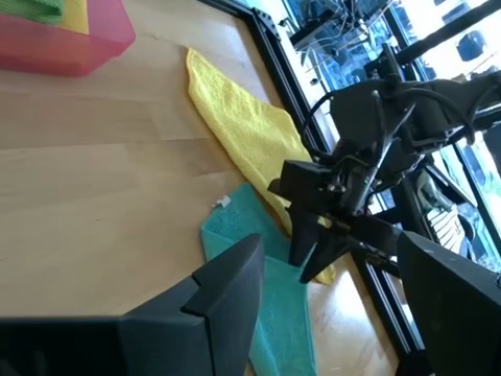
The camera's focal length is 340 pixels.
vertical offset, wrist-cam image, gripper line to the bright green towel at (38, 15)
Use centimeters. Tell me briefly.

9.4 cm up in the tool frame.

how far left right up down to get on the teal towel at (282, 349)
Use centimeters. Tell me briefly.

2.6 cm left and 24.6 cm down, then it's aligned.

From the jaws, how far left or right is the bright green towel at (38, 15) (centimeters)? Tell me briefly.

20.3 cm left.

How far is the bright green towel at (38, 15) in front of your fingers, counting only the gripper's forward direction (centimeters)? Tell me briefly.

Approx. 18.3 cm.

From this vantage point, how far off is the teal towel at (282, 349) (centimeters)? Answer in a sentence.

That's 38.6 cm.

